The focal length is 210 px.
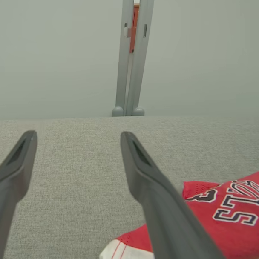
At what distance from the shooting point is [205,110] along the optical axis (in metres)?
0.816

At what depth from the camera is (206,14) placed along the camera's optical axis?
25.15 inches

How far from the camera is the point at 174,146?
1.083 ft

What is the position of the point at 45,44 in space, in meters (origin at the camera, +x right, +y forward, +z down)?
(-0.240, 0.567, -0.250)

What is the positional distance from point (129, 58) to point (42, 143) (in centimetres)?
45.4

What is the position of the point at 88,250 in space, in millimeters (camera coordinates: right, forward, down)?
(-35, 177, 105)

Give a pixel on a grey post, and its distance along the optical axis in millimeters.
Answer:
[140,48], 646 millimeters

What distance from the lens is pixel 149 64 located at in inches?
26.63

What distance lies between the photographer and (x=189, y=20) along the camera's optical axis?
636 millimetres

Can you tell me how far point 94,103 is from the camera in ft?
2.324

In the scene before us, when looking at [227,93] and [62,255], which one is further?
[227,93]

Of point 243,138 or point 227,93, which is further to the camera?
point 227,93

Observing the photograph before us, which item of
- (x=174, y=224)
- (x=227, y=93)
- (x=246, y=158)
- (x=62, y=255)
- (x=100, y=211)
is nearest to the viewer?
(x=174, y=224)

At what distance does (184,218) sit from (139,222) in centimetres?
15.4

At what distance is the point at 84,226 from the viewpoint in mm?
194

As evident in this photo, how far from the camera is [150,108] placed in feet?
2.496

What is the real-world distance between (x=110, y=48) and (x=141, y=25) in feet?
0.334

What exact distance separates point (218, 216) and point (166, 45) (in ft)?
1.879
